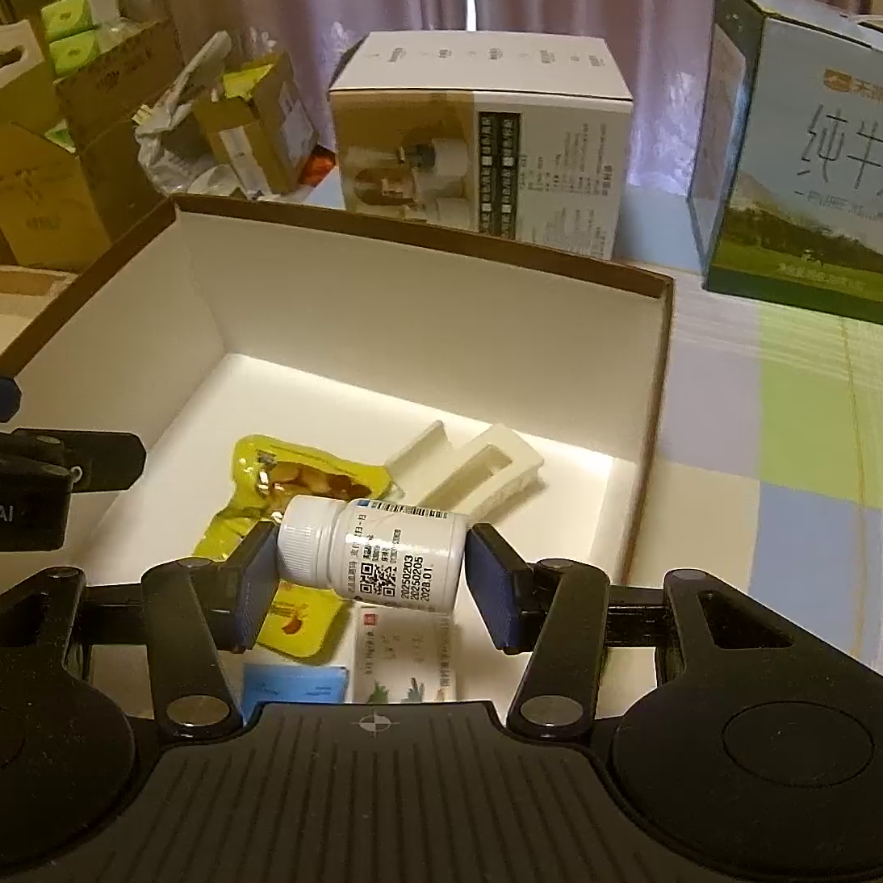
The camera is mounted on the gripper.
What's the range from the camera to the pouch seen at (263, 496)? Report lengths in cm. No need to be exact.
I'd say 28 centimeters.
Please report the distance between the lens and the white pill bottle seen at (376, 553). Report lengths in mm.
About 126 millimeters from the camera.
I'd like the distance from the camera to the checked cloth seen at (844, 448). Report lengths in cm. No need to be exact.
27 centimeters, roughly.
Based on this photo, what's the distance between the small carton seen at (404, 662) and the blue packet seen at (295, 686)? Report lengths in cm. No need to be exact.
Close to 5 centimeters.
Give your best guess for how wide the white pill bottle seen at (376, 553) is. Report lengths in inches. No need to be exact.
Close to 1 inch.
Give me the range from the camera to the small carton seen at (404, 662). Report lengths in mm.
209 millimeters, roughly.
